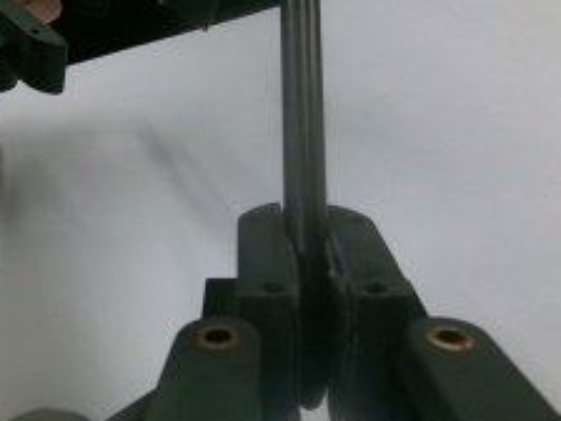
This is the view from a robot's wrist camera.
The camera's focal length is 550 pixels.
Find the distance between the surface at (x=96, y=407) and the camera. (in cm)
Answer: Roughly 20.5 centimeters.
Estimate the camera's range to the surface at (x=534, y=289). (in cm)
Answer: Roughly 22.0 centimeters.
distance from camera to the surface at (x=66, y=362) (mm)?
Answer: Roughly 225 millimeters.
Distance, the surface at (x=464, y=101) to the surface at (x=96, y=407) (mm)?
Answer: Roughly 271 millimeters.
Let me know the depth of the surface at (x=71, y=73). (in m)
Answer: Roughly 0.494 meters.
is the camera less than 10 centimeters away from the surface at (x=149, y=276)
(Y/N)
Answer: N.
